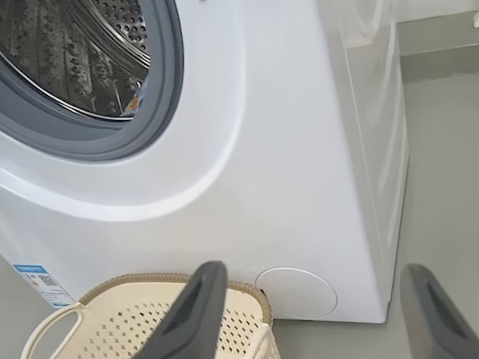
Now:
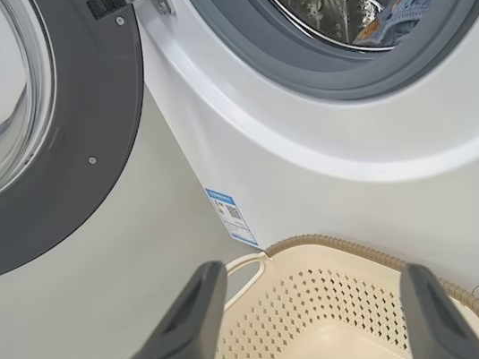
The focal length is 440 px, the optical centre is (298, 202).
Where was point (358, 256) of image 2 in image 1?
[161, 282]
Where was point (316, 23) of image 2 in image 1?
[90, 104]
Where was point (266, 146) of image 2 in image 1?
[60, 210]
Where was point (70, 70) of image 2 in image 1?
out of view
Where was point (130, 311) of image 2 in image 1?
out of view
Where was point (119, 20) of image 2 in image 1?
out of view
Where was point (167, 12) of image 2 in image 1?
out of view
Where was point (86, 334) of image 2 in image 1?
out of view
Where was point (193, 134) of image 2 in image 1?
out of view
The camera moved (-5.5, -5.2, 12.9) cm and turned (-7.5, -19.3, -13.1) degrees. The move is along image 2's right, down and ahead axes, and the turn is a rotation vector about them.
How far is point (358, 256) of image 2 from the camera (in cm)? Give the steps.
In image 1: (161, 282)
Lens distortion: small
With the camera's turn undone = (161, 282) rotated by (7.5, 19.3, 13.1) degrees = (306, 206)
Parallax in x = 306 - 358 = -52 px
Pixels from centre = 306 - 298 = 8 px
Depth = (focal length * move right - pixels from centre * move ahead) / parallax = (440 * (-5.5) - 8 * 12.9) / (-52) = (-2420 - 103.2) / (-52) = -2523.2 / (-52) = 48.5 cm
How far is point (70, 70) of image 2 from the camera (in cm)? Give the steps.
In image 1: out of view, so can't triangulate
Depth by eye ~ 42.7 cm
